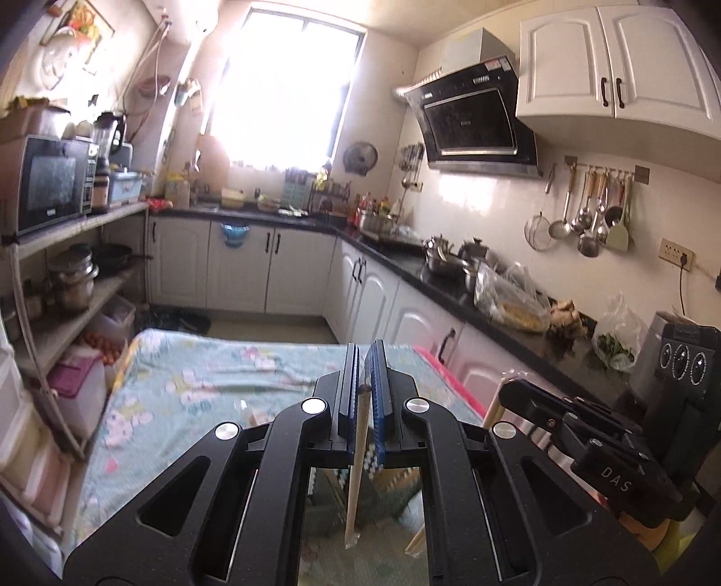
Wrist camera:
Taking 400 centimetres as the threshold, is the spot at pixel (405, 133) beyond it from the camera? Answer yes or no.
no
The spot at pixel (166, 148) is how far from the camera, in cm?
150.9 centimetres
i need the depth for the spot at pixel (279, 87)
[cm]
182.7 centimetres
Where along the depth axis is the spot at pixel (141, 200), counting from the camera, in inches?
47.8 inches
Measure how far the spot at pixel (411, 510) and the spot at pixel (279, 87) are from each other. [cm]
263.2 centimetres
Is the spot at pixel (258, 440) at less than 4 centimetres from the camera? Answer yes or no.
no
